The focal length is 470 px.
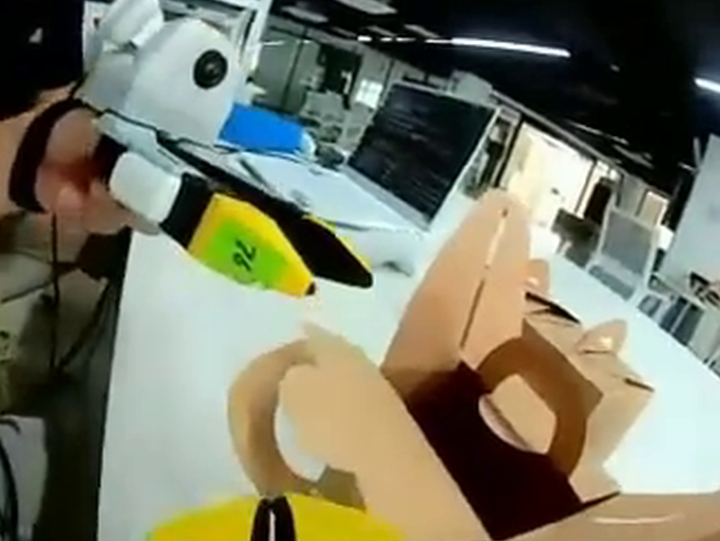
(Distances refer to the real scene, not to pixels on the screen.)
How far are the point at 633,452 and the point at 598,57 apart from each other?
484.6 centimetres

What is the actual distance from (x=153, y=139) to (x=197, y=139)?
4.6 cm

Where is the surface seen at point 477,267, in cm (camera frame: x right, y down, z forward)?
(5.6, -0.2, 22.1)

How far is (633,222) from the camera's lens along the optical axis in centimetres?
245.5

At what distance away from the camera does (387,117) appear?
95.1 cm

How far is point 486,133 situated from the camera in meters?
0.724

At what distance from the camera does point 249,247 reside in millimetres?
168

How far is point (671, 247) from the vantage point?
4.078 meters

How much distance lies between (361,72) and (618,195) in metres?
3.490

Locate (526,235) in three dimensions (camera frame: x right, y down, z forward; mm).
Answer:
(85, -17, 228)

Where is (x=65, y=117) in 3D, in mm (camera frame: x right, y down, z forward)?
(-159, -88, 214)

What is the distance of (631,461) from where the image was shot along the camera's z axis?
0.369 m

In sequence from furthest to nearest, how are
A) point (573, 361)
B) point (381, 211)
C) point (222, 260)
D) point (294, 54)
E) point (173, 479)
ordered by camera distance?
point (294, 54)
point (381, 211)
point (573, 361)
point (173, 479)
point (222, 260)

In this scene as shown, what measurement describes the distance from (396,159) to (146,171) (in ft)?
2.450

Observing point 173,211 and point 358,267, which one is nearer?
point 173,211

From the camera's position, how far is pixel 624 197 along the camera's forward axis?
16.325 ft

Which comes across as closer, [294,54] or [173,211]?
[173,211]

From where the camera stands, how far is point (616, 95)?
4.514 meters

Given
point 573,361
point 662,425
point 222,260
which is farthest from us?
point 662,425

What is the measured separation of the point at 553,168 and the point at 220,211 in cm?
571.3

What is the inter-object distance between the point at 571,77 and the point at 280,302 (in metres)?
5.510

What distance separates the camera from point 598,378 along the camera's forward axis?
0.288 metres
